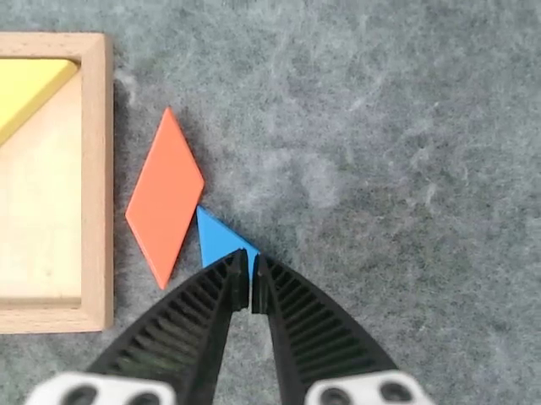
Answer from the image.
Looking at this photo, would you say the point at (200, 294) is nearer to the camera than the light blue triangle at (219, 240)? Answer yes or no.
yes
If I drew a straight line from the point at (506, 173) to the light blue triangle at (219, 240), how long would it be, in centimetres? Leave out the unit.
13
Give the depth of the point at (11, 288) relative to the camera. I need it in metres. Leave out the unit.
0.16
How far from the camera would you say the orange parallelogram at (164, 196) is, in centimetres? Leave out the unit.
16
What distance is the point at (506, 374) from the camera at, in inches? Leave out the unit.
7
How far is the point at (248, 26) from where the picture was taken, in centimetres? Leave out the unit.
17
